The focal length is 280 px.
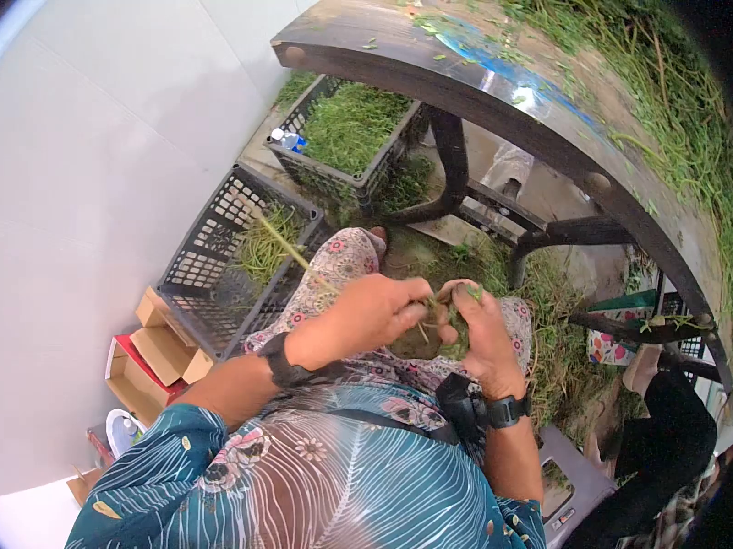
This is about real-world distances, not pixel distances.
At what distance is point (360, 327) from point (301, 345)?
57mm

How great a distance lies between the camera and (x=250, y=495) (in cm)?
14.0

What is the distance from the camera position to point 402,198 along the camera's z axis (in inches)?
37.24

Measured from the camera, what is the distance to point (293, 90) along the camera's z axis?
1049mm

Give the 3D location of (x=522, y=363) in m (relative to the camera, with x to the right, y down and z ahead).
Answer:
(0.262, 0.143, 0.398)

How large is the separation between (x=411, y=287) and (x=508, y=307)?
289 mm

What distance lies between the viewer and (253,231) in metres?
0.962

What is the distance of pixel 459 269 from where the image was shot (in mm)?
915

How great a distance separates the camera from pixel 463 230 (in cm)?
92.1

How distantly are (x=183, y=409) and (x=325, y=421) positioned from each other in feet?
0.477

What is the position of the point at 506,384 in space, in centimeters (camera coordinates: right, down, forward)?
(15.4, 11.5, 26.0)

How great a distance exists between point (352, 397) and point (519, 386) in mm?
187

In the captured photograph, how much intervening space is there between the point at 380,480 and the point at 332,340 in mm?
134

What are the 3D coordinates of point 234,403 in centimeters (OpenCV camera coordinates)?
(-13.0, 13.0, 23.7)

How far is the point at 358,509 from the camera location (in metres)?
0.154

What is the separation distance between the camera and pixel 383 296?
0.248 m

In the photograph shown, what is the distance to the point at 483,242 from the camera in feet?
3.009
